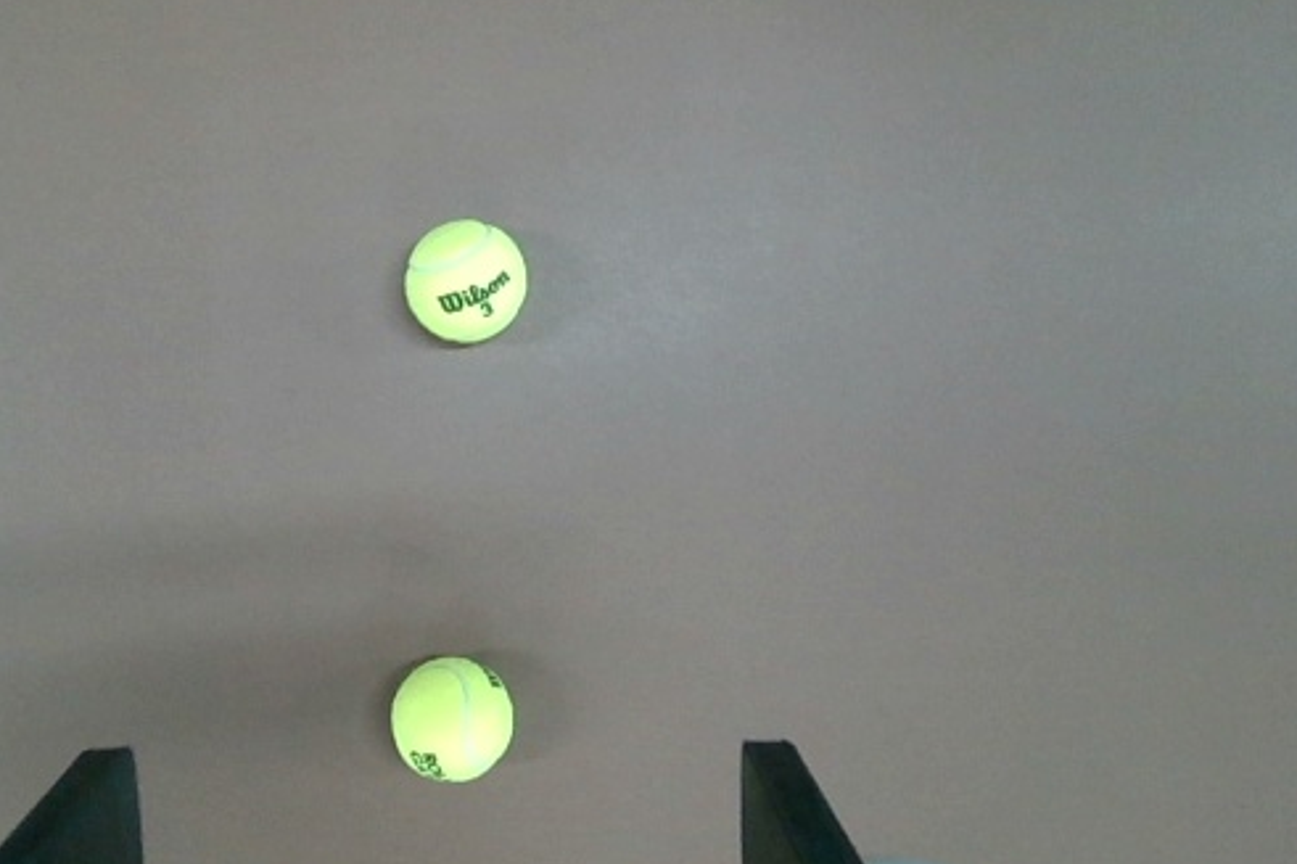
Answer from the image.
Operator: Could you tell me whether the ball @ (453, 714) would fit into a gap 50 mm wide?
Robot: no
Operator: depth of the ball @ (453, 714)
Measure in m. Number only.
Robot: 0.552
